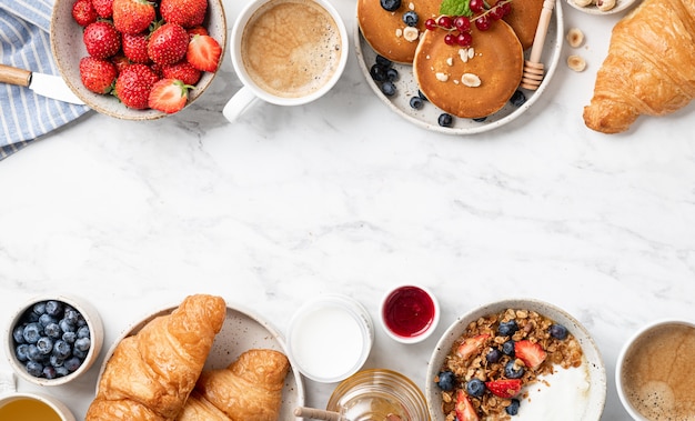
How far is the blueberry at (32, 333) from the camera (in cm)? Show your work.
Edges: (32, 322), (32, 343)
Real span ≈ 5.6 cm
Span in pixels = 343 - 322 = 21 px
Focal length ≈ 910 px
Distance = focal length × real span / span in pixels = 910 × 5.6 / 21 = 242.7 cm
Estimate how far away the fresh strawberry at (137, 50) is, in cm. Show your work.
Edges: (136, 34), (136, 63)
Real span ≈ 7.5 cm
Span in pixels = 63 - 34 = 29 px
Distance = focal length × real span / span in pixels = 910 × 7.5 / 29 = 235.3 cm
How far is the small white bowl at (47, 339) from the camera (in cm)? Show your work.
Edges: (4, 342), (103, 342)
Real span ≈ 26.6 cm
Span in pixels = 103 - 4 = 99 px
Distance = focal length × real span / span in pixels = 910 × 26.6 / 99 = 244.5 cm
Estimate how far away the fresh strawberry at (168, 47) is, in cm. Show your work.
Edges: (166, 23), (166, 66)
Real span ≈ 11.1 cm
Span in pixels = 66 - 23 = 43 px
Distance = focal length × real span / span in pixels = 910 × 11.1 / 43 = 234.9 cm
